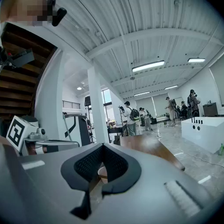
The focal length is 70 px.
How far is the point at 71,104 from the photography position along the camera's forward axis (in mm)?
6496

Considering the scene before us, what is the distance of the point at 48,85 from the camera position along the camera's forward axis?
2.922 ft

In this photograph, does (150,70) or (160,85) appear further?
(160,85)

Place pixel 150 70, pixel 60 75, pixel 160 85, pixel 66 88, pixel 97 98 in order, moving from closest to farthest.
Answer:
pixel 60 75 → pixel 97 98 → pixel 150 70 → pixel 160 85 → pixel 66 88

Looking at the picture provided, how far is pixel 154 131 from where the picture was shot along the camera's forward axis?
132.69 inches

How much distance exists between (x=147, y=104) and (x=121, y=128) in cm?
387.0

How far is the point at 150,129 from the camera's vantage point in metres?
3.849

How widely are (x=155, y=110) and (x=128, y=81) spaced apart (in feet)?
10.330

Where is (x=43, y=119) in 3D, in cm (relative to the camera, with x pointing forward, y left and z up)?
(90.4, 134.9, -16.4)

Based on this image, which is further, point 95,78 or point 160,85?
point 160,85

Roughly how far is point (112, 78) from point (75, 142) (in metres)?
3.106

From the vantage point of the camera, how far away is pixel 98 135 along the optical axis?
55.82 inches

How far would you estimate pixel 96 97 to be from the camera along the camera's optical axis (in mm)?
1471

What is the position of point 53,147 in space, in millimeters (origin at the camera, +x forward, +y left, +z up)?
(101, 126, -80)

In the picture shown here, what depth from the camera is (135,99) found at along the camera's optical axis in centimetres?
489.5

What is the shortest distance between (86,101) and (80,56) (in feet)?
4.611

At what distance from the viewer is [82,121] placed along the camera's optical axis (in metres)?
1.422
